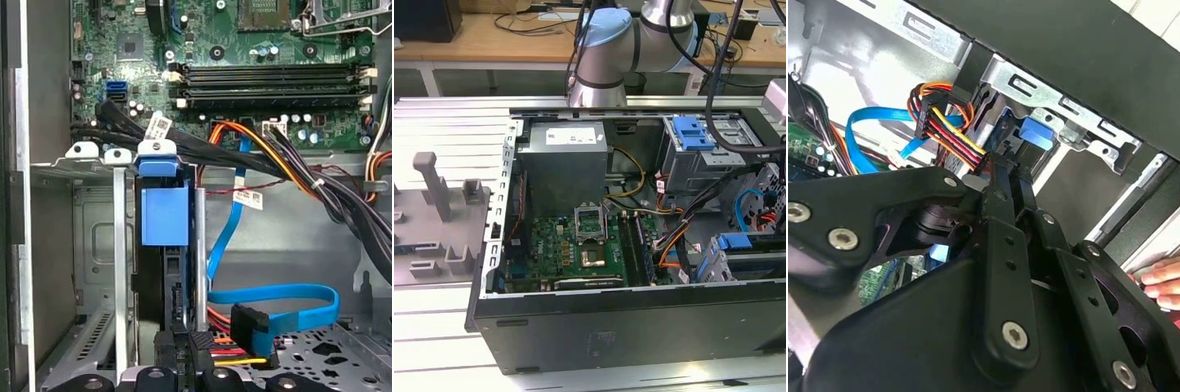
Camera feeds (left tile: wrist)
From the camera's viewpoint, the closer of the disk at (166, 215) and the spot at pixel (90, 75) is the disk at (166, 215).
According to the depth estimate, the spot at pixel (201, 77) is 30.4 cm from the camera.
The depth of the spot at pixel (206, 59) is 31.2 cm.
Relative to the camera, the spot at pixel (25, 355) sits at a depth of 15.7 cm.
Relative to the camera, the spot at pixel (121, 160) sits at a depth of 16.7 cm.
